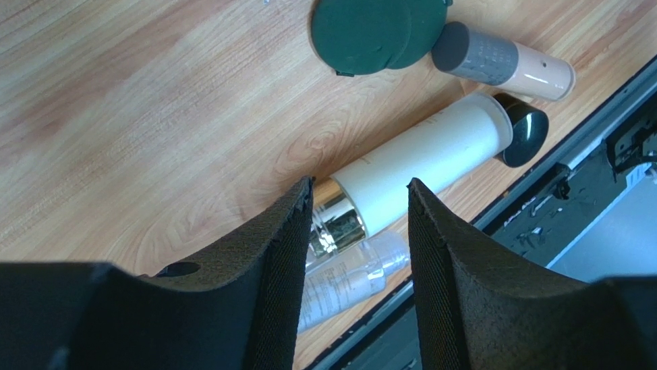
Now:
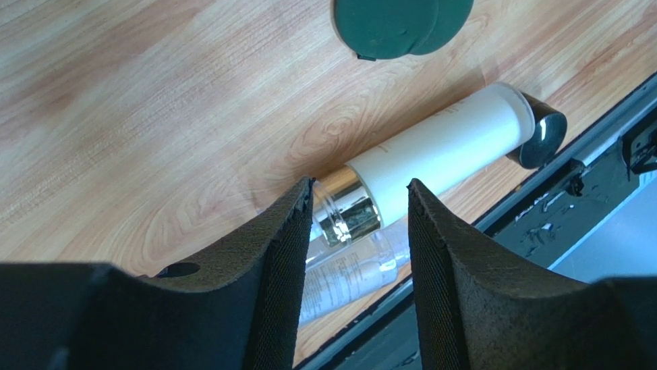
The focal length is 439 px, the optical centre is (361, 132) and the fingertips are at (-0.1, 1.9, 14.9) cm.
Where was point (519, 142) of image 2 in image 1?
[499, 148]
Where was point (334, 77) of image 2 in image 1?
[315, 93]
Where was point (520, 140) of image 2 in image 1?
[500, 147]
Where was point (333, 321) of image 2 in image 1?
[327, 331]
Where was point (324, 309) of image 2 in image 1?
[314, 319]
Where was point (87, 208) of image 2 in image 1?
[78, 229]
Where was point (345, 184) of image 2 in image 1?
[329, 196]
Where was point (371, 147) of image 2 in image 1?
[355, 159]
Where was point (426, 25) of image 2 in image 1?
[401, 41]
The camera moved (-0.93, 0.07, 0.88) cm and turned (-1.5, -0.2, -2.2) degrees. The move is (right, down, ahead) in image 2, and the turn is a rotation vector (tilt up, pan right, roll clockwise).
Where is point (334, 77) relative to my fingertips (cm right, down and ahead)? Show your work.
Same point in image 1: (315, 93)
Lens distortion: small
Corrected for the turn = (315, 93) rotated by (1.5, 0.2, 2.2) degrees = (318, 80)
Parallax in x = 318 - 334 = -16 px
Pixels from centre = 318 - 361 = -43 px
Depth = (focal length × move right - pixels from centre × move ahead) / parallax = (439 × (-0.93) - (-43) × 0.88) / (-16) = (-408.27 - (-37.84)) / (-16) = -370.43 / (-16) = 23.2 cm
Right of the camera = (x - centre x) × depth / focal length = (334 - 361) × 23.2 / 439 = -1.4 cm
Down from the camera = (y - centre y) × depth / focal length = (77 - 132) × 23.2 / 439 = -2.9 cm
Offset = (right, down, depth) - fingertips = (-1.4, -2.9, 23.2) - (-0.1, 1.9, 14.9) = (-1.3, -4.8, 8.3) cm
Between the fingers? no
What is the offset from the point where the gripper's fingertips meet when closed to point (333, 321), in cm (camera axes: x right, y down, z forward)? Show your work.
Same point in image 1: (327, 331)
Lens distortion: small
Corrected for the turn = (327, 331) rotated by (1.5, 0.2, 2.2) degrees = (322, 316)
Parallax in x = 322 - 333 = -11 px
Pixels from centre = 322 - 361 = -39 px
Depth = (focal length × move right - pixels from centre × move ahead) / parallax = (439 × (-0.93) - (-39) × 0.88) / (-11) = (-408.27 - (-34.32)) / (-11) = -373.95 / (-11) = 34.0 cm
Right of the camera = (x - centre x) × depth / focal length = (333 - 361) × 34.0 / 439 = -2.2 cm
Down from the camera = (y - centre y) × depth / focal length = (321 - 132) × 34.0 / 439 = 14.6 cm
Offset = (right, down, depth) - fingertips = (-2.2, 14.6, 34.0) - (-0.1, 1.9, 14.9) = (-2.1, 12.7, 19.1) cm
Between the fingers? no
